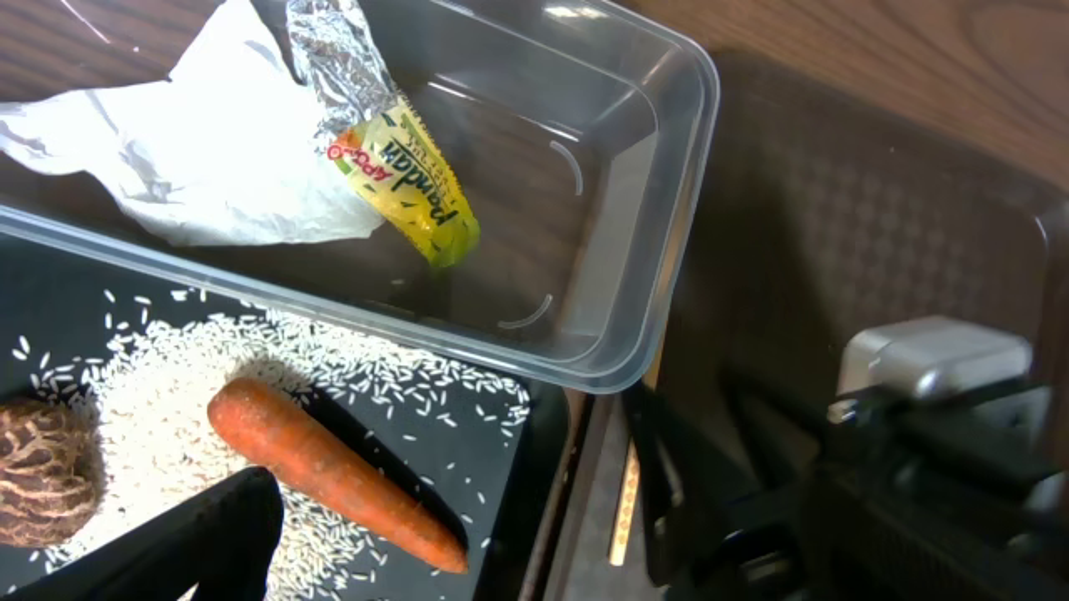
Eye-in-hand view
Q: How long is the orange carrot from one end to the other, in inches? A rough figure will do.
A: Estimated 5 inches.
Q: Give an estimate of the distance between the orange carrot at (x=279, y=439) and the black tray at (x=54, y=301). (in inches) A rough figure will do.
A: My estimate is 5 inches.
Q: In this picture, how far from the camera is the white napkin, in inches? A rough figure will do.
A: That's 9 inches.
Q: Looking at this photo, what's the depth of the orange carrot, in inches? A rough figure will do.
A: Estimated at 9 inches.
